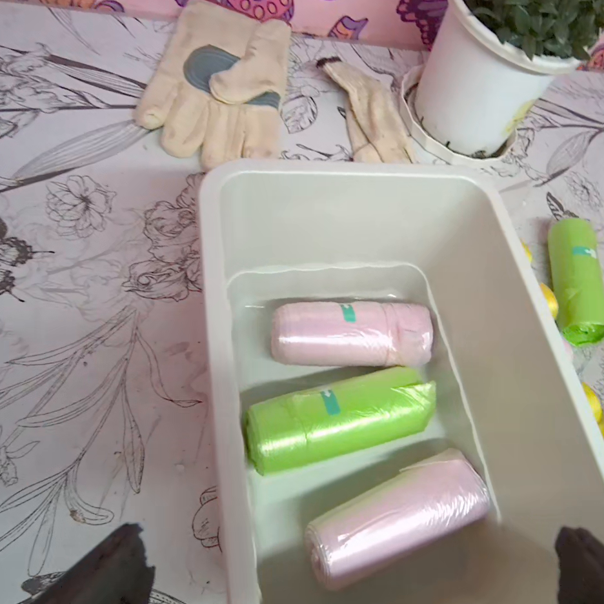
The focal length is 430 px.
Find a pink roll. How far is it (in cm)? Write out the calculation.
Position in the image: (433, 499)
Endpoints: (310, 559), (478, 475)
Apparent size = √((478 − 310)² + (559 − 475)²) = 188 px
Actual size ≈ 13.5 cm
Depth = focal length × actual size / apparent size = 430 × 13.5 / 188 = 30.9 cm
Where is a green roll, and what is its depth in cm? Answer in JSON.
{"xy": [308, 426], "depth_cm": 31.0}
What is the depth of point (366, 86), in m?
0.503
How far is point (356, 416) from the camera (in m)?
0.324
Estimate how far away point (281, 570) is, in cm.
30.6
